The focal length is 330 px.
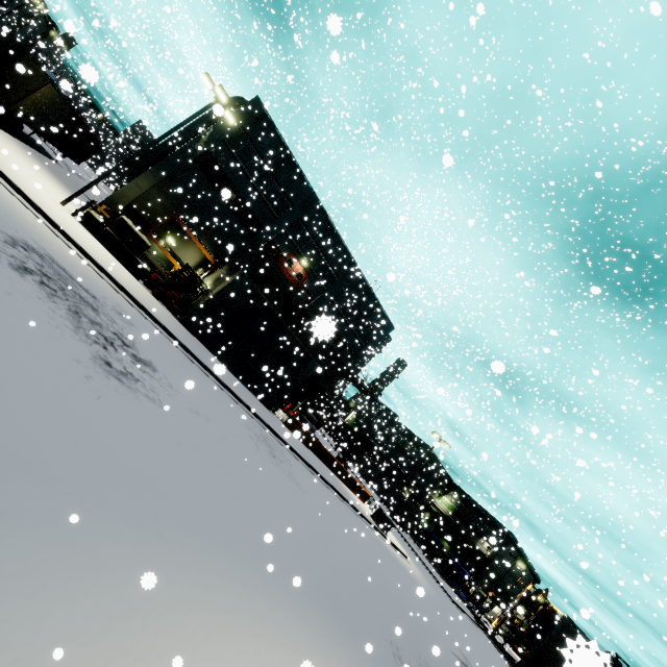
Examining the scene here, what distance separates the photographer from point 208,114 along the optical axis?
29.0 meters

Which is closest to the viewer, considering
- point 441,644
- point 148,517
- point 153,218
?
point 148,517

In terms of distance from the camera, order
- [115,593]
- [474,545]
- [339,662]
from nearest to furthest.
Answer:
1. [115,593]
2. [339,662]
3. [474,545]

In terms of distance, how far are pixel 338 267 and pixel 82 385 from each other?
27.7 m

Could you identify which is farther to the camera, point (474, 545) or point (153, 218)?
point (474, 545)

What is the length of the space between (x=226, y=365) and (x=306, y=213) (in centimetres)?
1566

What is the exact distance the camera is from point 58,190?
61.6ft

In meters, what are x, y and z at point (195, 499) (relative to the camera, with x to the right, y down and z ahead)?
(-2.90, 3.49, 7.01)

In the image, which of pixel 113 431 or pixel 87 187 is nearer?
pixel 113 431

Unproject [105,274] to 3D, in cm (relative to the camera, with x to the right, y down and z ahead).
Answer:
(-966, -250, 1415)

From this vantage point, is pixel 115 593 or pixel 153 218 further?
pixel 153 218

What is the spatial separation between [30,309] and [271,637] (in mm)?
8023

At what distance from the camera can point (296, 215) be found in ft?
96.3

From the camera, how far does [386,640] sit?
10.4 meters

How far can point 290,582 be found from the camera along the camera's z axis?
7.88m

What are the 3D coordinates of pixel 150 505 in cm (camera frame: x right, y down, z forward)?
(-310, 292, 564)

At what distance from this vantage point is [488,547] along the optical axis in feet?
214

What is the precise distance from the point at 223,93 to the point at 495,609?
96.7 m

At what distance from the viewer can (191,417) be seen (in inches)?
412

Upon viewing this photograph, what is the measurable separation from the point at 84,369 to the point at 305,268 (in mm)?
25265

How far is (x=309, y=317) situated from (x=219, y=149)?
49.9 ft

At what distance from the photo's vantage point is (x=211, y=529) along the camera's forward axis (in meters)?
6.65

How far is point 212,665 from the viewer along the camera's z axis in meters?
4.31
